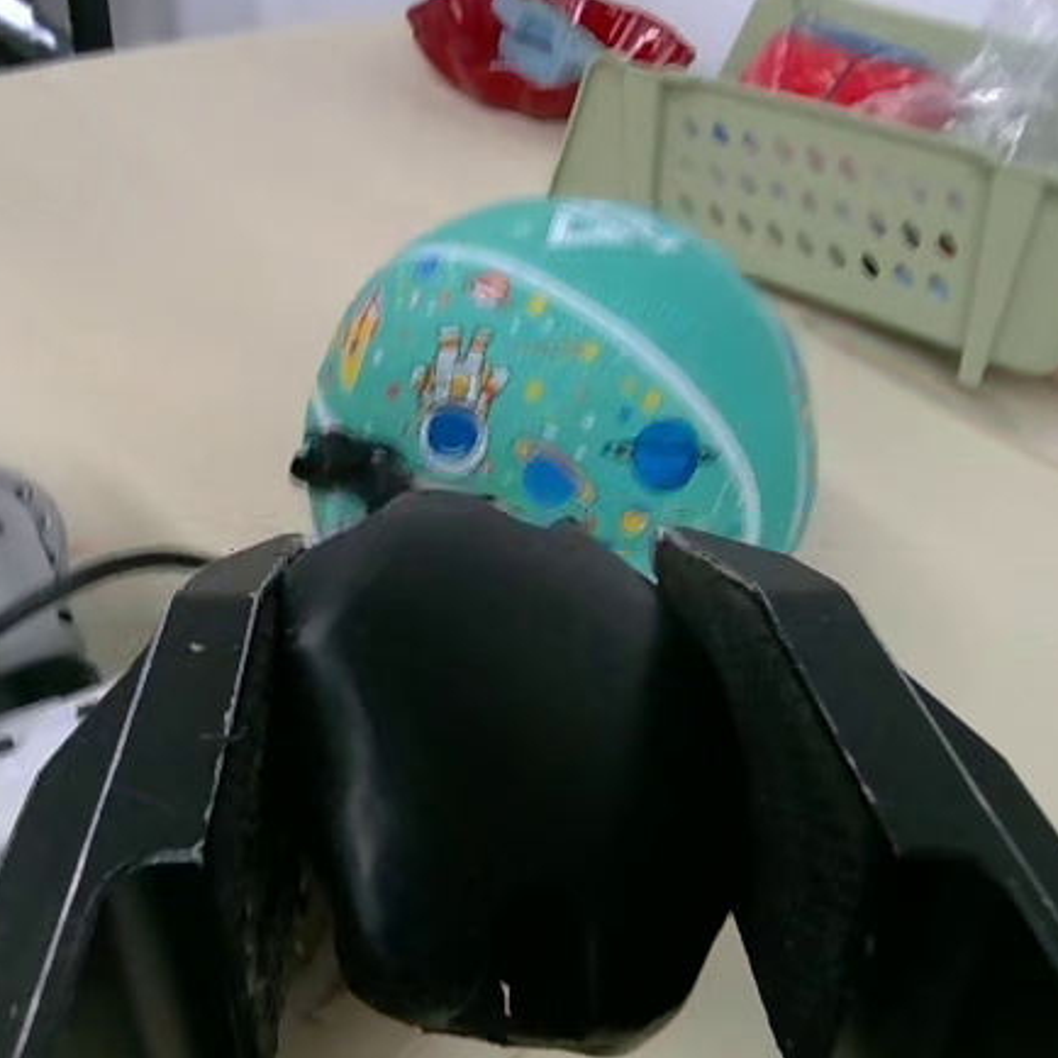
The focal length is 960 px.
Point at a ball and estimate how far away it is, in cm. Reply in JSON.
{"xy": [566, 359], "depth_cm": 26.8}
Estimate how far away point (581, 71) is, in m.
0.698
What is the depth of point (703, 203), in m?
0.557
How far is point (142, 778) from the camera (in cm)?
6.1
